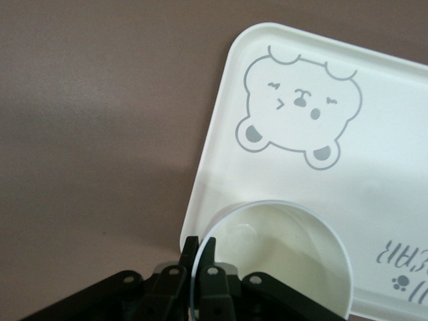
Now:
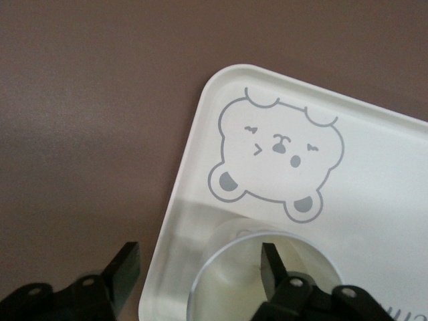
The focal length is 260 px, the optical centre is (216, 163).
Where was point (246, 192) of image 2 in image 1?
[270, 143]
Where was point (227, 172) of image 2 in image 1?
[252, 126]
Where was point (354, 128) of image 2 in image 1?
[372, 80]
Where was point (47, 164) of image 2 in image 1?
[96, 124]
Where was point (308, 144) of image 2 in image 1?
[328, 98]
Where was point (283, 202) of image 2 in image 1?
[304, 152]
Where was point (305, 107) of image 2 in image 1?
[326, 62]
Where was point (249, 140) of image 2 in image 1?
[272, 95]
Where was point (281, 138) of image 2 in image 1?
[302, 92]
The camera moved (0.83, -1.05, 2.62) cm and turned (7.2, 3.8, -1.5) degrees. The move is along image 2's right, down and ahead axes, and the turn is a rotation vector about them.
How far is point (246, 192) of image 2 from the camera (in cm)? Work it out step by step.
Match in image 1: (270, 143)
Lens distortion: small
Corrected for the turn = (270, 143) rotated by (-7.2, -3.8, 1.5) degrees = (252, 177)
Parallax in y = 177 - 192 = -15 px
Pixels from centre = 177 - 163 = 14 px
Depth = (focal length × move down - pixels from centre × move ahead) / parallax = (260 × (-1.05) - 14 × 2.62) / (-15) = (-273 - 36.68) / (-15) = -309.68 / (-15) = 20.6 cm
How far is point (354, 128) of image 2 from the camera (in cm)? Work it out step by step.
Match in image 1: (372, 80)
Lens distortion: small
Corrected for the turn = (372, 80) rotated by (-7.2, -3.8, 1.5) degrees = (347, 121)
Parallax in x = 347 - 354 = -7 px, too small to triangulate
Depth by eye ≈ 20.9 cm
